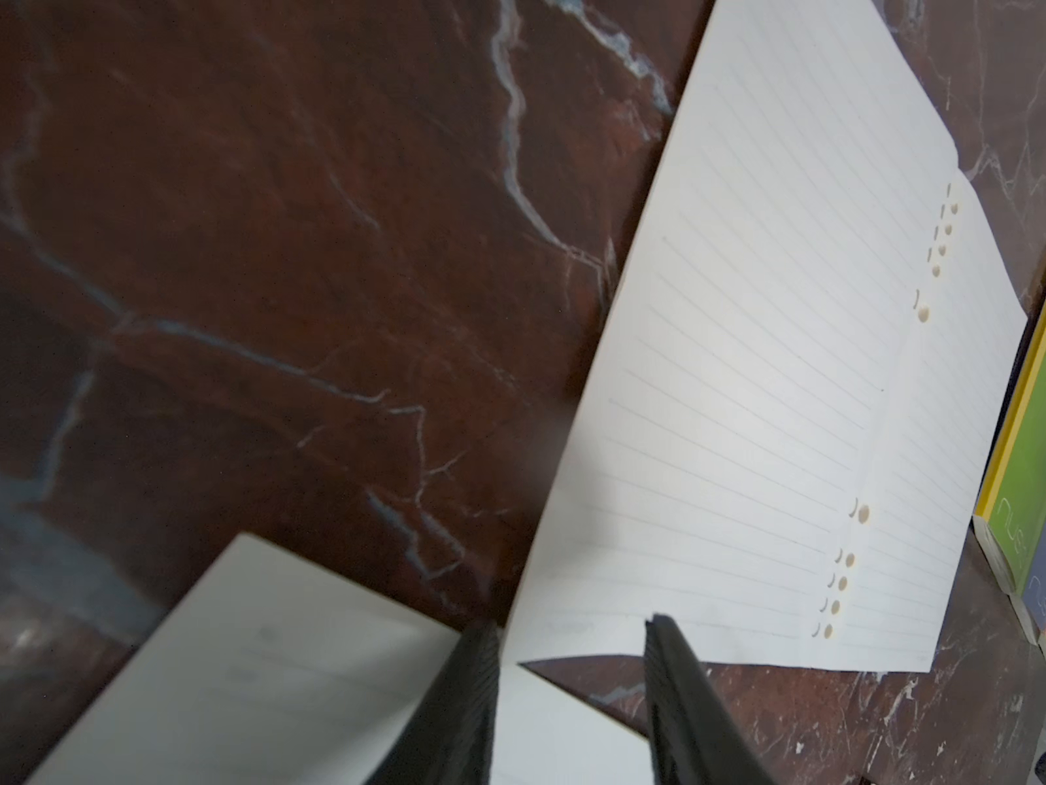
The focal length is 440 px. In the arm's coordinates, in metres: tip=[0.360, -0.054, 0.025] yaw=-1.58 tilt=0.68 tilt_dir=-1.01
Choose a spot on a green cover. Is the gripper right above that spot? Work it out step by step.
Green cover: pixel (1026, 488)
Going straight down, the gripper lands at: (547, 613)
Offset right in the picture ≈ 0.387 m
Offset up in the picture ≈ -0.041 m (measured in the arm's xy plane; from this camera angle, the point appears above the landing spot)
Picture right, in the arm's axes = (cos(yaw), sin(yaw)) = (cos(-1.58), sin(-1.58)) = (-0.009, -1.000)
Picture up, in the arm's axes = (-sin(yaw), cos(yaw)) = (1.000, -0.009)
Move = offset right · picture right + offset up · picture up = 0.387 · (-0.009, -1.000) + (-0.041) · (1.000, -0.009) = (-0.044, -0.387) m
Target = tip + move = (0.360, -0.054) + (-0.044, -0.387) = (0.316, -0.441) m
Distance to move = √((-0.044)² + (-0.387)²) = 0.389 m
Lined up (within 0.02 m)? 0.389 ≥ 0.02, so no
